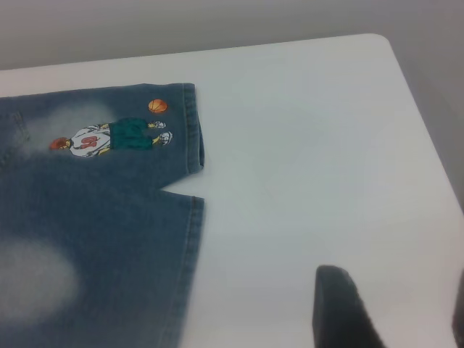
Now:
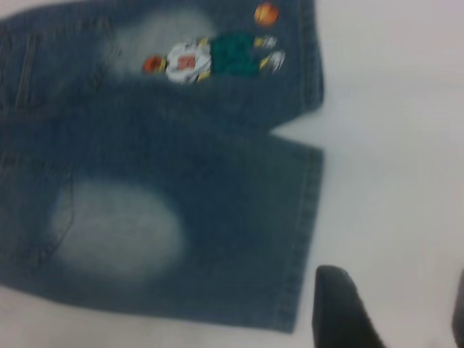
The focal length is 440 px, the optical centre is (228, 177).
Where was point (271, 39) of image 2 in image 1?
[162, 122]
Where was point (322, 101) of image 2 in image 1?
[202, 165]
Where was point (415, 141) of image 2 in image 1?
[274, 188]
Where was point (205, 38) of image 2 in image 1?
[106, 124]
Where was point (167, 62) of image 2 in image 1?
[71, 143]
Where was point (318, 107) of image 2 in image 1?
[200, 170]
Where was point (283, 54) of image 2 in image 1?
[171, 133]
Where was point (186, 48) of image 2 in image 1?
[89, 132]
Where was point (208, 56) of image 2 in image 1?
[108, 137]
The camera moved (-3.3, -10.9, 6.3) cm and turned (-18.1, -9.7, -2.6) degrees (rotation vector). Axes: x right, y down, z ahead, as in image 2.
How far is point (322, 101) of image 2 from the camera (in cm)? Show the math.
In image 1: (202, 165)
Lens distortion: small
With the camera's turn undone = (202, 165) rotated by (18.1, 9.7, 2.6) degrees = (282, 20)
Shift in y = 20 - 101 = -81 px
Pixels from centre = 20 - 177 = -157 px
Depth = (focal length * move down - pixels from centre * move ahead) / shift = (440 * (-10.9) - (-157) * 6.3) / (-81) = (-4796 - (-989.1)) / (-81) = -3806.9 / (-81) = 47.0 cm
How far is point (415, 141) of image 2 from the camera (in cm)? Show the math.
In image 1: (274, 188)
Lens distortion: small
With the camera's turn undone = (274, 188) rotated by (18.1, 9.7, 2.6) degrees = (359, 47)
Shift in y = 47 - 141 = -94 px
Pixels from centre = 47 - 177 = -130 px
Depth = (focal length * move down - pixels from centre * move ahead) / shift = (440 * (-10.9) - (-130) * 6.3) / (-94) = (-4796 - (-819)) / (-94) = -3977 / (-94) = 42.3 cm
